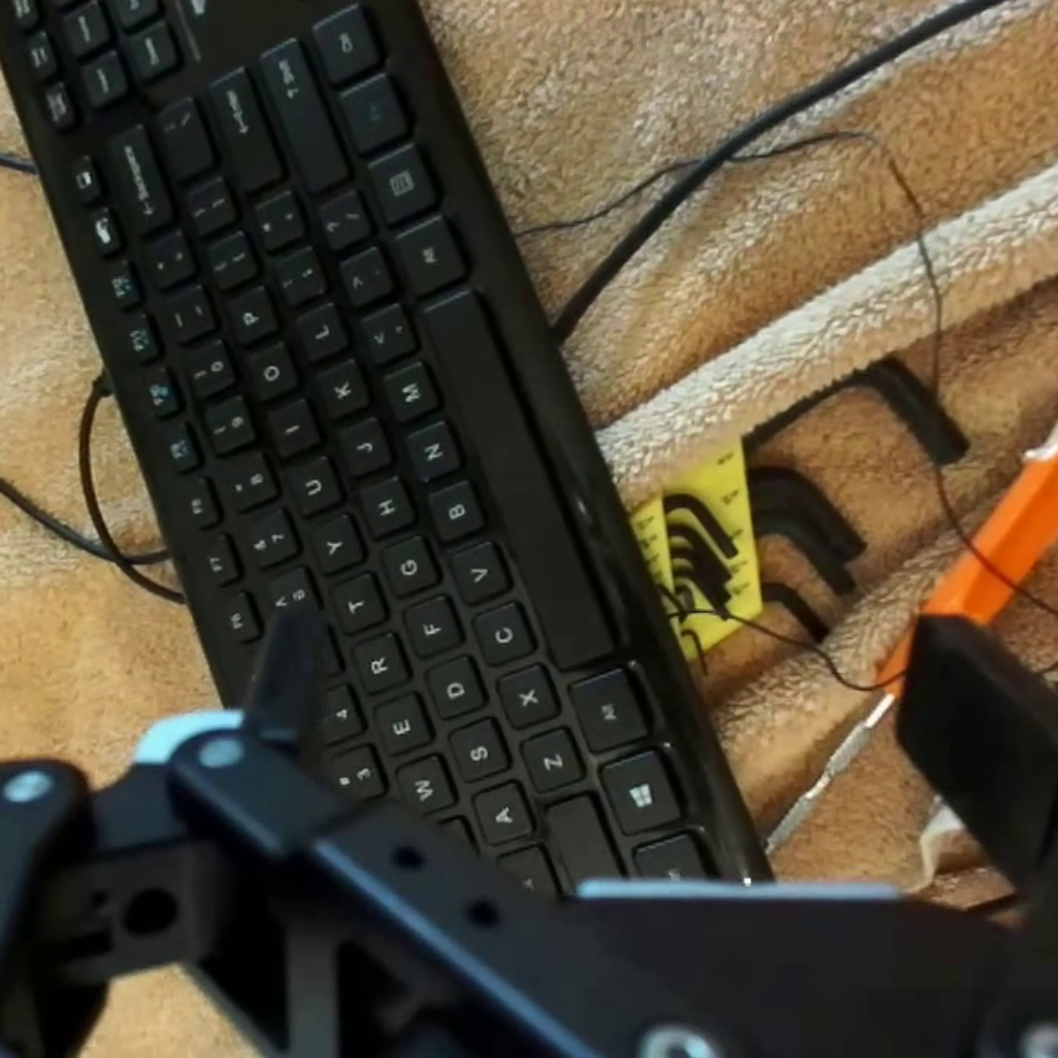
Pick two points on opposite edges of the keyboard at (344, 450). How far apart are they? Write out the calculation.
Actual size ~ 13.5 cm
Opposite edges: (161, 525), (562, 362)
Apparent size = sqrt((562 - 161)**2 + (525 - 362)**2) = 433 px
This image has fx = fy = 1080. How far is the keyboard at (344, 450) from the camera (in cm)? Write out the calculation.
Distance = focal length * actual size / apparent size = 1080 * 13.5 / 433 = 33.7 cm
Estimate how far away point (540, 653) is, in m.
0.306
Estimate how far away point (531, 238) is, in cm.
33.6
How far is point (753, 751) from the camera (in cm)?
30.6
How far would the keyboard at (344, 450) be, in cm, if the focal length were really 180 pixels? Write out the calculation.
Distance = focal length * actual size / apparent size = 180 * 13.5 / 433 = 5.6 cm
